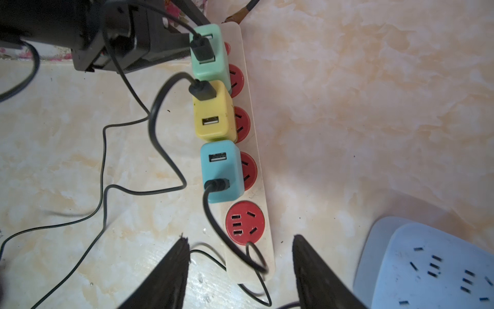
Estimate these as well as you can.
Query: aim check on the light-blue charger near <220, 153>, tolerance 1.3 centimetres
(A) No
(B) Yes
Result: (A) No
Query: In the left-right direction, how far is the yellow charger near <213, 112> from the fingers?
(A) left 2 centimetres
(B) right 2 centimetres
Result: (A) left 2 centimetres
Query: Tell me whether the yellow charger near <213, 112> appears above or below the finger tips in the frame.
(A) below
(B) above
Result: (B) above
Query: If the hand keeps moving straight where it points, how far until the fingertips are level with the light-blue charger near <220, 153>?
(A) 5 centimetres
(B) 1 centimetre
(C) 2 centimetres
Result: (A) 5 centimetres
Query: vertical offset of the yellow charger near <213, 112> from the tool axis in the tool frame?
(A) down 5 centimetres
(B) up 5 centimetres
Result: (B) up 5 centimetres
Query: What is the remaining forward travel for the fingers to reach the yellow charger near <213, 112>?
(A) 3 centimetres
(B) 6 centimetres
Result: (B) 6 centimetres
